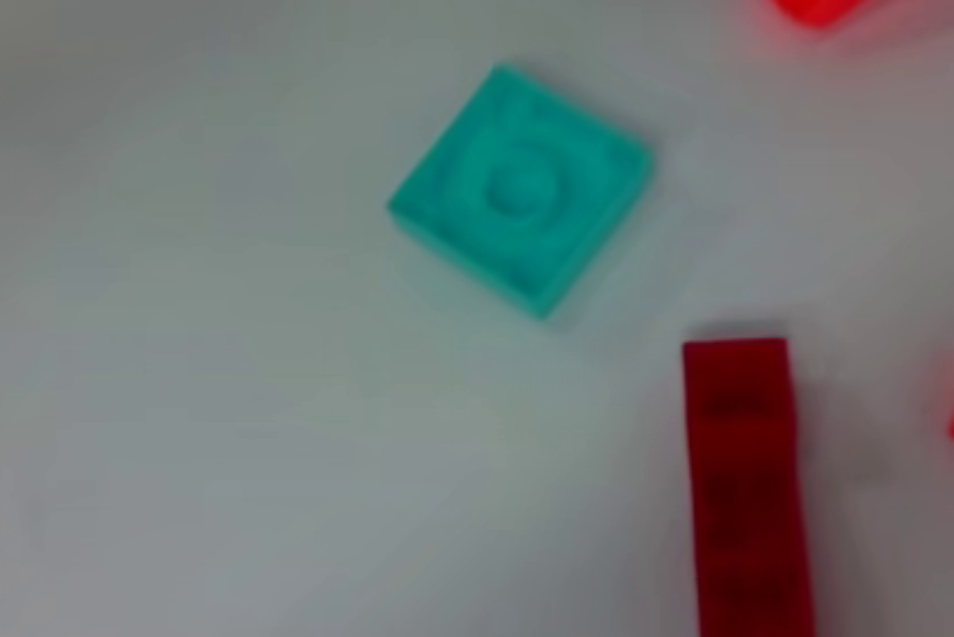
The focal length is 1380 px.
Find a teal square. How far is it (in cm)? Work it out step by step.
Position in the image: (521, 190)
Endpoints: (468, 269), (579, 104)
Size in pixels = √((579 - 468)² + (269 - 104)²) = 199 px
Physical size ≈ 3.4 cm
Distance = focal length · physical size / size in pixels = 1380 · 3.4 / 199 = 23.6 cm
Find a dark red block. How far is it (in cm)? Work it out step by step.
Position in the image: (749, 505)
Endpoints: (693, 514), (803, 507)
Size in pixels = √((803 - 693)² + (514 - 507)²) = 110 px
Physical size ≈ 1.6 cm
Distance = focal length · physical size / size in pixels = 1380 · 1.6 / 110 = 20.1 cm
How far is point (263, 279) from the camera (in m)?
0.245
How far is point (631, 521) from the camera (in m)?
0.217
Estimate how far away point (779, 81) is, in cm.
23.4
